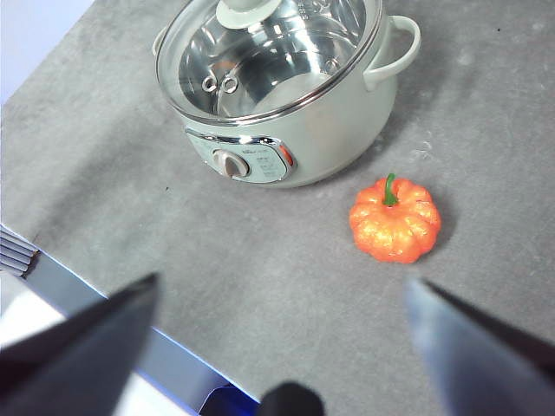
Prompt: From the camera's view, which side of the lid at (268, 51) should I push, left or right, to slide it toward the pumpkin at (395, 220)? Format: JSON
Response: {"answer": "left"}

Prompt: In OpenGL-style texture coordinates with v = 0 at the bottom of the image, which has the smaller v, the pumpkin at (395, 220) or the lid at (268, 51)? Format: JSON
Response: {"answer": "the pumpkin"}

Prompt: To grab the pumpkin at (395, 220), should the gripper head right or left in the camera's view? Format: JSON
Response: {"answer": "right"}

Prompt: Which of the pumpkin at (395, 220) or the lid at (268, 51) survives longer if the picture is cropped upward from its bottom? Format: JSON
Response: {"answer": "the lid"}

